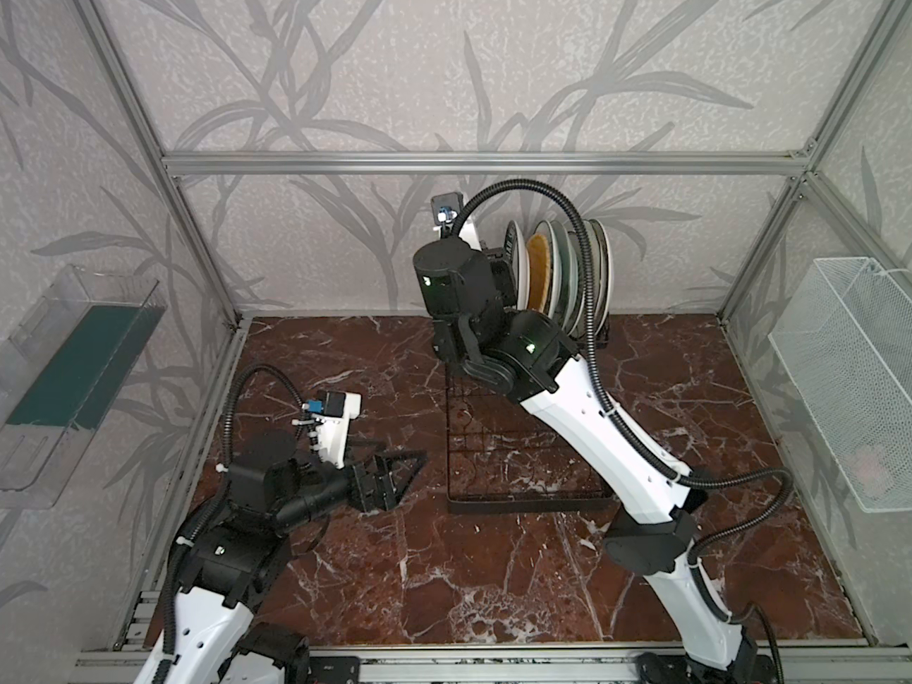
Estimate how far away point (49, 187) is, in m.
0.74
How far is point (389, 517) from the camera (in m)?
0.93
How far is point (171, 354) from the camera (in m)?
1.04
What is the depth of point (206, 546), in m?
0.52
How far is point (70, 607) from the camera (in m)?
0.77
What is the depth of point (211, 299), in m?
1.21
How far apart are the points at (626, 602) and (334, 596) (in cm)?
47.2
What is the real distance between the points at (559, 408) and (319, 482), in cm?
30.1
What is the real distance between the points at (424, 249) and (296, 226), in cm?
68.9
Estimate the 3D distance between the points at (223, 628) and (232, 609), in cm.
1.7
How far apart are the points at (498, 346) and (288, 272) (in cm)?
84.3
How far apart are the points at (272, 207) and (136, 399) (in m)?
0.45
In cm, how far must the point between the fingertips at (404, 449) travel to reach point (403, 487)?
8.2
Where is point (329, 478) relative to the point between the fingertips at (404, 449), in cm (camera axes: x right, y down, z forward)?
-7.9, 2.0, -9.1
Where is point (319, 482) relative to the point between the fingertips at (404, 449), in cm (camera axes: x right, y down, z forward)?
-8.9, 2.2, -9.7
